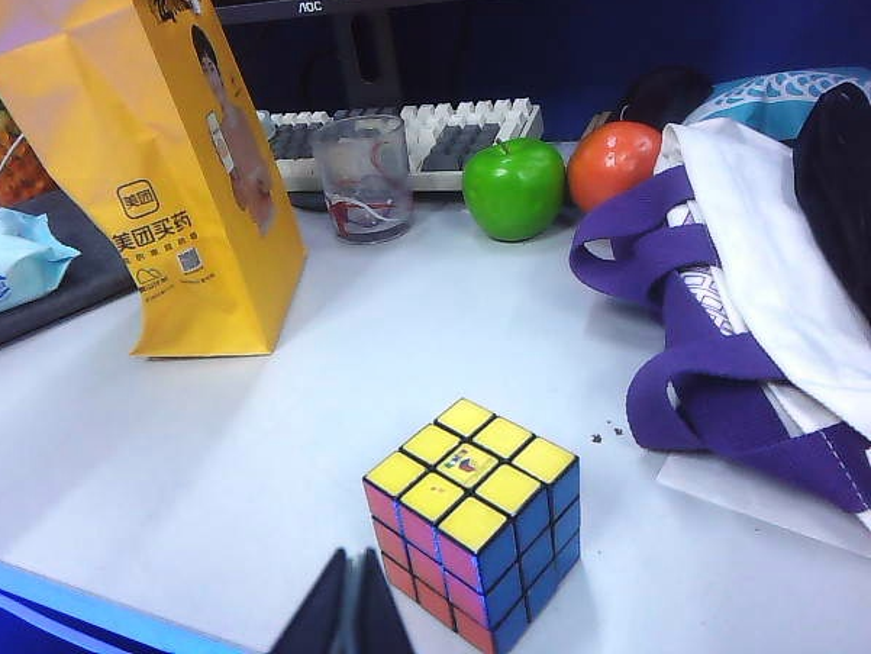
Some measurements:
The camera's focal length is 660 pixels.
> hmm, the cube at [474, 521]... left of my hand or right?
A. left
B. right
B
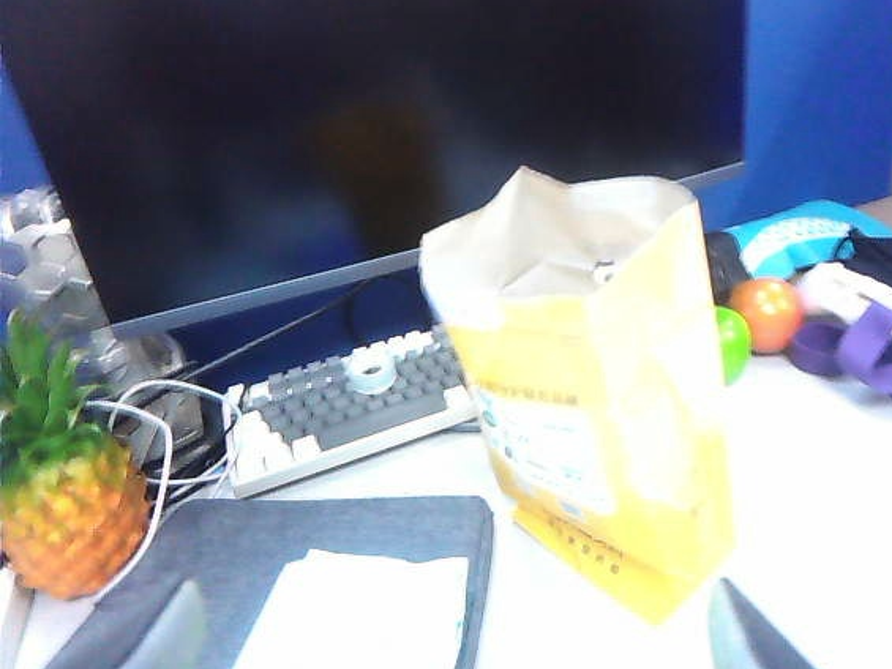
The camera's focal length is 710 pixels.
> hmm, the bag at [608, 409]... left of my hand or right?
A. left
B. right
B
